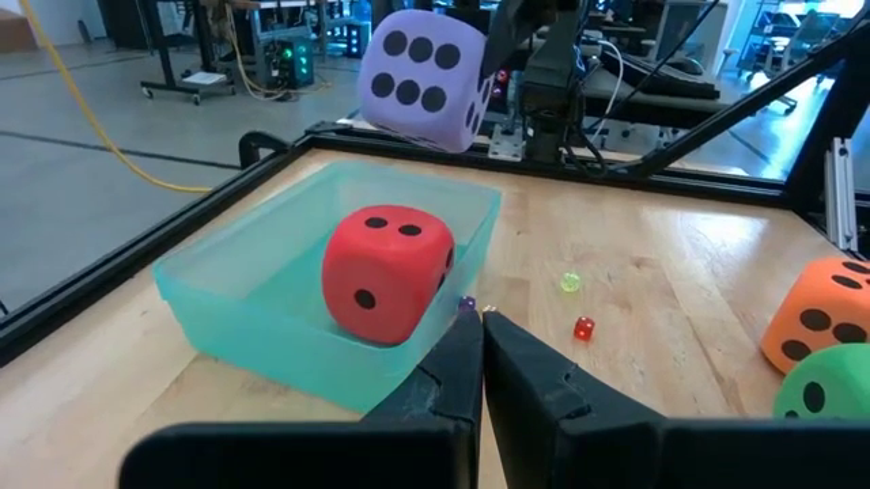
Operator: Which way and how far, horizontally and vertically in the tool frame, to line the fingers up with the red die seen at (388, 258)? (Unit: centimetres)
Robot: To center the red die seen at (388, 258) on the tool axis, the gripper moves 4.5cm to the left and 5.1cm down.
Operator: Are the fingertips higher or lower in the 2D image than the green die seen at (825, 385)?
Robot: The fingertips are higher in the 2D image.
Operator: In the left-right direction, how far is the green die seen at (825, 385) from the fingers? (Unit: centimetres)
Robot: 20.6cm to the right, roughly.
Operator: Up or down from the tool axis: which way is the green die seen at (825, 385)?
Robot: Shift down.
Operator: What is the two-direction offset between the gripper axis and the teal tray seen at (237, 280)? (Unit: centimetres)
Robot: Move the gripper 18.3cm to the left and 9.7cm down.
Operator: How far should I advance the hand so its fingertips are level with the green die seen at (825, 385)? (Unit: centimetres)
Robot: Approximately 10.7cm.
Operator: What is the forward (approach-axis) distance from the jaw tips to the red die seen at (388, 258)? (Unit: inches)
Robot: 7.0in forward.
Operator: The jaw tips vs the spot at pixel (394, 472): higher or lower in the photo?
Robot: The jaw tips are higher in the photo.
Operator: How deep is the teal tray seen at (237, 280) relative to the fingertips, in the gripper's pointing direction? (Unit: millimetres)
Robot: 246mm more.
